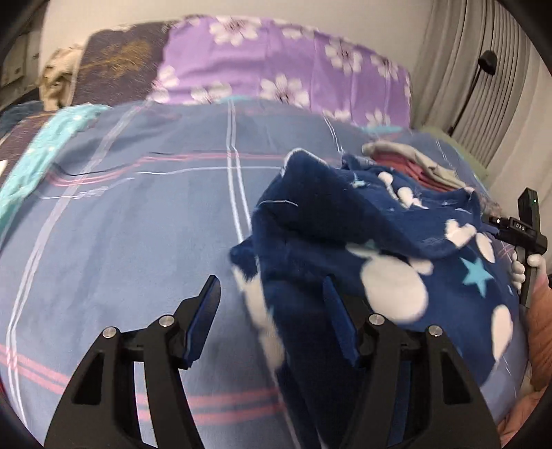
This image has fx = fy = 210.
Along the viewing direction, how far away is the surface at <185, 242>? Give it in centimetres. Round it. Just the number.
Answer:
20
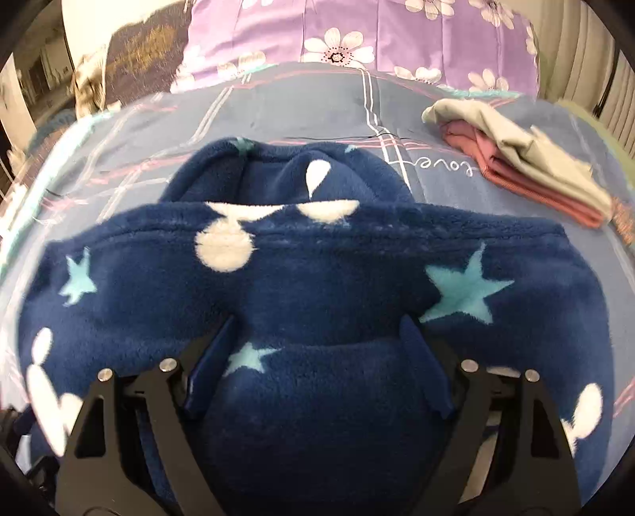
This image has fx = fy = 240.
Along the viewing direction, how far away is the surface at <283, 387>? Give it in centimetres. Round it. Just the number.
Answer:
8
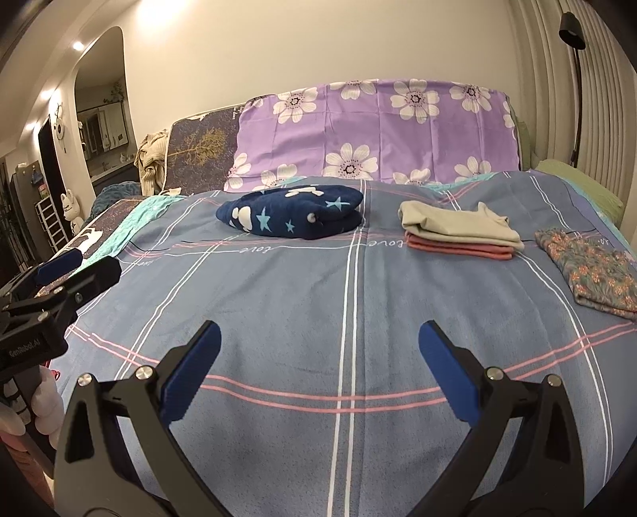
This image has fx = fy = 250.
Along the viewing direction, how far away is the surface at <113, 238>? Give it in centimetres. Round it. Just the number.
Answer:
66
